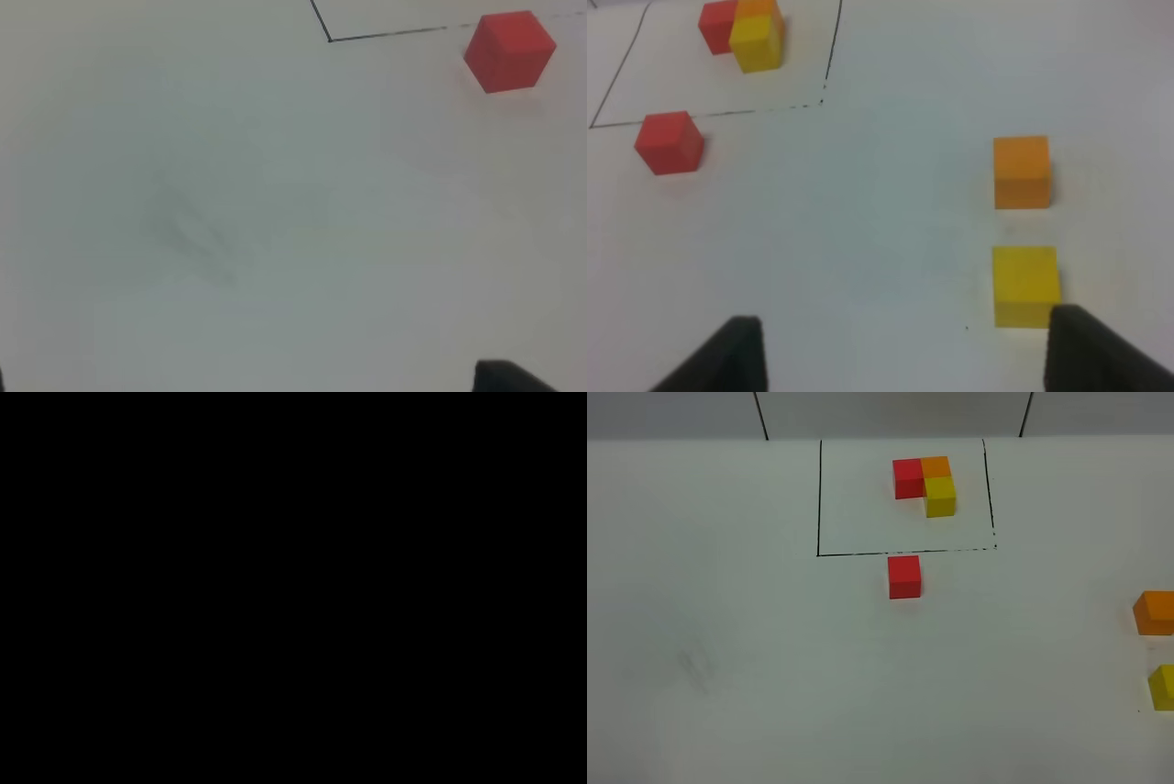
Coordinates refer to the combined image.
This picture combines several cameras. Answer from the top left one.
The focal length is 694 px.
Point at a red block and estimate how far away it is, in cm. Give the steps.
Location: (510, 50)
Edges: (464, 56), (555, 47)
Size in pixels = sqrt((555 - 464)**2 + (56 - 47)**2) = 91 px
Physical size ~ 5.9 cm
Depth = focal length * physical size / size in pixels = 694 * 5.9 / 91 = 45.0 cm
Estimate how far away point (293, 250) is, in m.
0.375
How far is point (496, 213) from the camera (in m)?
0.403
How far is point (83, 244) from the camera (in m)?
0.368
